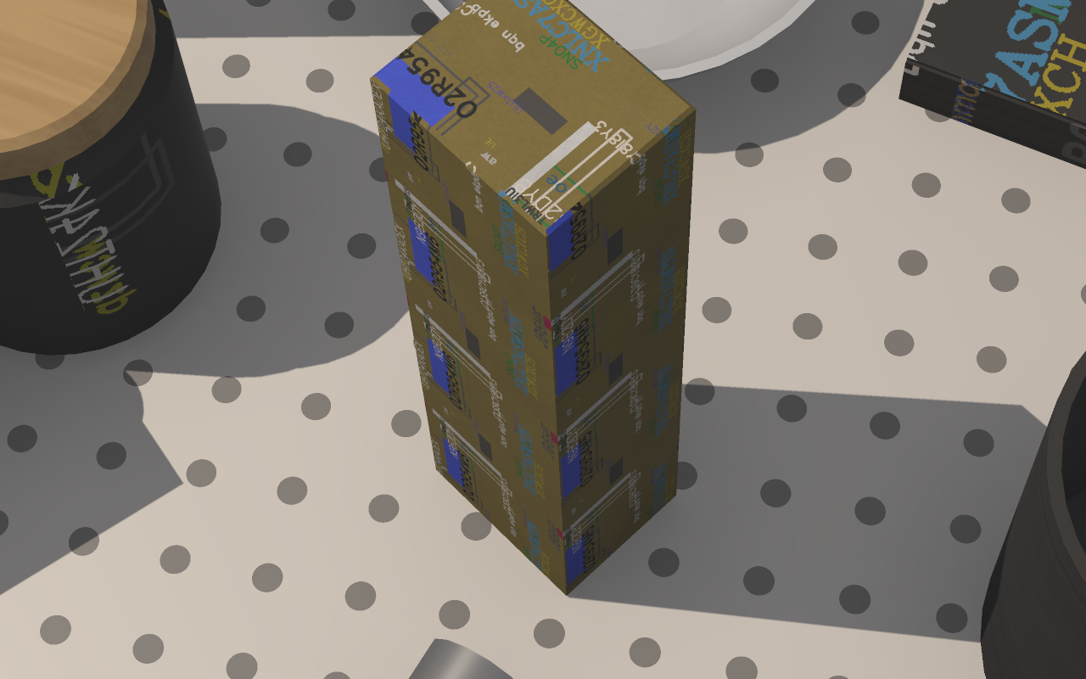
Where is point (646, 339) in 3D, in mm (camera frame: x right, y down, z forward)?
(21, 0, 507)

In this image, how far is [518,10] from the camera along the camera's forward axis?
451 millimetres

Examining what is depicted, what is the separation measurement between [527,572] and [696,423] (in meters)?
0.057

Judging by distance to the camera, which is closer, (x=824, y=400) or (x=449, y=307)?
(x=449, y=307)

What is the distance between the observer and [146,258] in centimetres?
59.5

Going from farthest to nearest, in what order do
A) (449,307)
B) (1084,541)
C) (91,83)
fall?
(1084,541), (91,83), (449,307)

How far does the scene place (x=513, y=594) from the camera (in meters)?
0.593

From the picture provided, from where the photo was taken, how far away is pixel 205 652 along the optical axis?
0.589 metres

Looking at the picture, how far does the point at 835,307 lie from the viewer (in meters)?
0.625

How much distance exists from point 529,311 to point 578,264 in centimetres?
2.0

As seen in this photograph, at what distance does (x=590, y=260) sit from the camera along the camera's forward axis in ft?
1.490

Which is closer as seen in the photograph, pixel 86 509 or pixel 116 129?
pixel 116 129

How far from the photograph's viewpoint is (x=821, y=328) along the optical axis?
0.622 meters

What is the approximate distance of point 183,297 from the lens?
62.3 cm

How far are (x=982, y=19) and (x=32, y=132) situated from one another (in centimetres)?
25.0

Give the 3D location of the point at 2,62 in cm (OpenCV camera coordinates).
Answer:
(-11.9, -6.1, 54.5)

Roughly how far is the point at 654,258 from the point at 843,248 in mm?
164
